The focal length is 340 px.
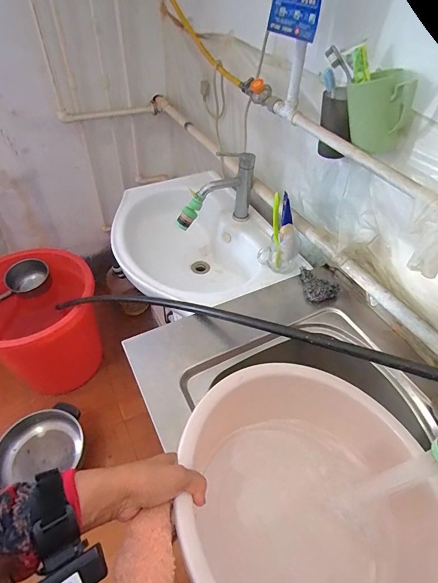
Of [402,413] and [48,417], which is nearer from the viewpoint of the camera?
[402,413]

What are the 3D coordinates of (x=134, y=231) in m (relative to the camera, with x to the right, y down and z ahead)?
(-0.277, -0.195, 1.104)

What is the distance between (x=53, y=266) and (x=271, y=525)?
126.4cm

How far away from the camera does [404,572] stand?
435mm

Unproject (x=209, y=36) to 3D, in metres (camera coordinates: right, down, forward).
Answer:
(-0.030, -0.776, 1.026)

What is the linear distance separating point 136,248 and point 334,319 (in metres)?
0.669

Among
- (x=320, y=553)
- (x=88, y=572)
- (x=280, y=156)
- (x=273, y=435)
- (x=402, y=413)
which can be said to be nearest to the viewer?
(x=88, y=572)

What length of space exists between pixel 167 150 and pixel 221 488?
1.519 metres

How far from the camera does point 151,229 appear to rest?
3.700ft

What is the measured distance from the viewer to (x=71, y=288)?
1.395 metres

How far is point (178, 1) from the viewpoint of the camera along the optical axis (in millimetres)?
1024

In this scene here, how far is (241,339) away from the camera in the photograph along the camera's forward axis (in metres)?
0.718

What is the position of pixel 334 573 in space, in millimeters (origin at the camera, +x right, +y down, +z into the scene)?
(157, 384, 461)

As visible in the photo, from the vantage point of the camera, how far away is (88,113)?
1.335 meters

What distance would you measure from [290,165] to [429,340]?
1.847 feet

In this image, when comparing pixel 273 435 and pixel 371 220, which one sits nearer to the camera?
pixel 273 435

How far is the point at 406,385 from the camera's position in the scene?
0.652 meters

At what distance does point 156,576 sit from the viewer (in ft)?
1.018

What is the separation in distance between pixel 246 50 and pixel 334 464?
3.308ft

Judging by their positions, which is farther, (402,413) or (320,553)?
(402,413)

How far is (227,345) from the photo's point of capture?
706 millimetres

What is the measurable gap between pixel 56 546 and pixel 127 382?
1231 millimetres

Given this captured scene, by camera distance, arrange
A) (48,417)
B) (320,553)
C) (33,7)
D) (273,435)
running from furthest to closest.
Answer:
(48,417) → (33,7) → (273,435) → (320,553)
